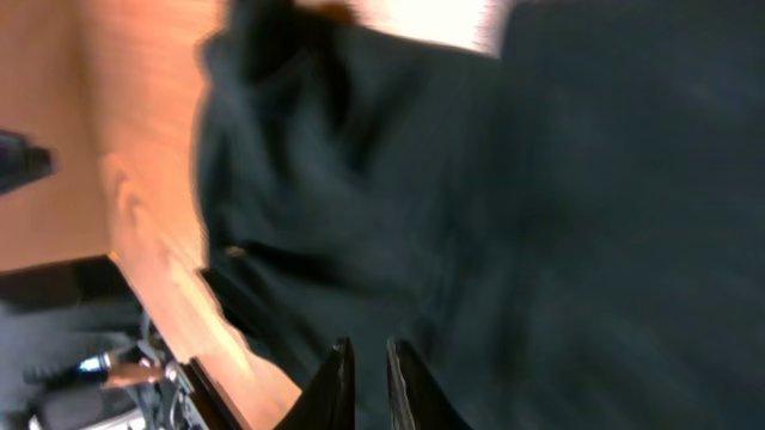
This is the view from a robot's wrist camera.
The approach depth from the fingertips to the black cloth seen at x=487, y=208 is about 6.2 cm.
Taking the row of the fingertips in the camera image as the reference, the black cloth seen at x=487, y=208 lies above it.
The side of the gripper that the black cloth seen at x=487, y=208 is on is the right.
